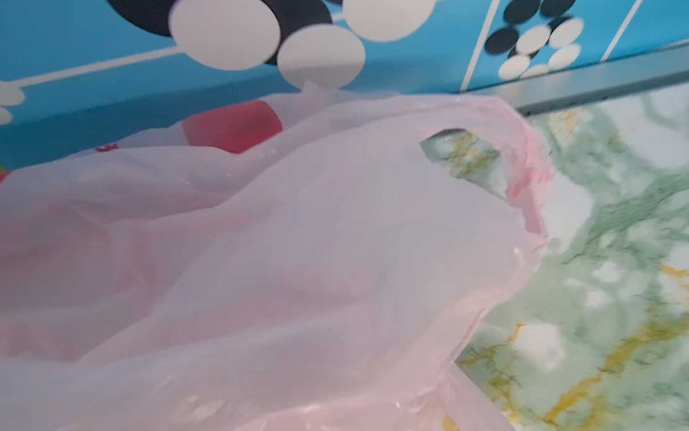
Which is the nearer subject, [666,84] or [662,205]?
[662,205]

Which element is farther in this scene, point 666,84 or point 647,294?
point 666,84

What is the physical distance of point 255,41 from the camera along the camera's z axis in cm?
26.4

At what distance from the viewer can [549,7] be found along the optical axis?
272mm

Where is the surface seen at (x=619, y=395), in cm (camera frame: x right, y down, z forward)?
(17.1, 10.5, 23.1)

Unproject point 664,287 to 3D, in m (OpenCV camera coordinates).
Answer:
(0.211, 0.044, 0.247)

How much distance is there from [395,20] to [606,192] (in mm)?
176

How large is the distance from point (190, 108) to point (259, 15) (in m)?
0.087

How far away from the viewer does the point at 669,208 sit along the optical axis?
0.861 feet

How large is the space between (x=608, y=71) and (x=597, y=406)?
231mm

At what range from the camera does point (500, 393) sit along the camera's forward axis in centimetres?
24.0

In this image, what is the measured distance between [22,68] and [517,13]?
0.286 m

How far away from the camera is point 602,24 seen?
28.9cm

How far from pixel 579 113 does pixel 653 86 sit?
63 mm

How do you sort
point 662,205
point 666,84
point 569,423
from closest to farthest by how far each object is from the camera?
point 569,423 < point 662,205 < point 666,84

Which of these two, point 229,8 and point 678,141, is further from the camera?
point 678,141

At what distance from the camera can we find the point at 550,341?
0.807 feet

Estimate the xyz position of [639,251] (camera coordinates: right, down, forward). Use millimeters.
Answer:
(199, 22, 256)

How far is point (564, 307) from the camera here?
25.1 cm

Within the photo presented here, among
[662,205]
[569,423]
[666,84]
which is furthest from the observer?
[666,84]

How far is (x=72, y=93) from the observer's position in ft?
0.921

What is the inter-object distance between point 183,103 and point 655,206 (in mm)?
325

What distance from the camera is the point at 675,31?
0.301m
